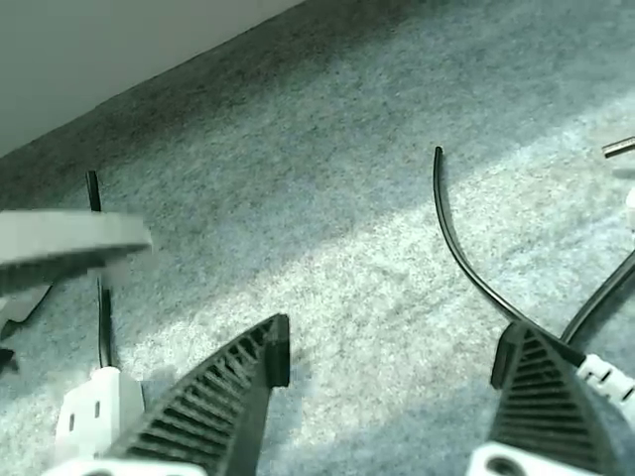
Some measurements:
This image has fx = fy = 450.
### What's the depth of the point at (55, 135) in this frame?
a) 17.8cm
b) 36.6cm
b) 36.6cm

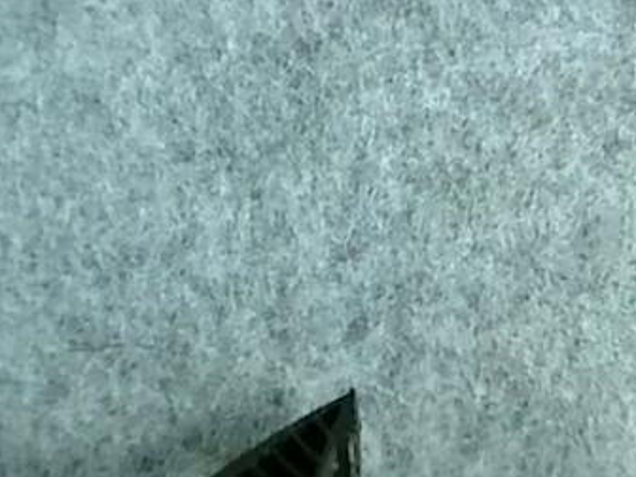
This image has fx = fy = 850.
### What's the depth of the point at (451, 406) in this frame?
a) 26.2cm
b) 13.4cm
b) 13.4cm

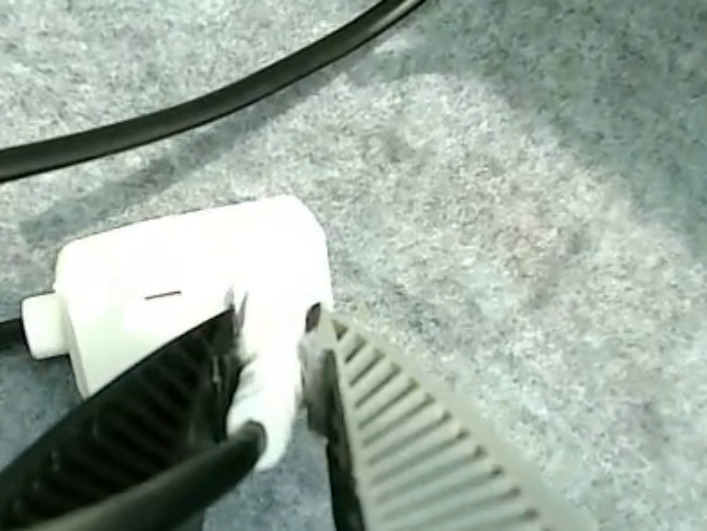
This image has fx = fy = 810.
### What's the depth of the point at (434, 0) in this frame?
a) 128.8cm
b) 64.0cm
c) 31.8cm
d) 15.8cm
d) 15.8cm

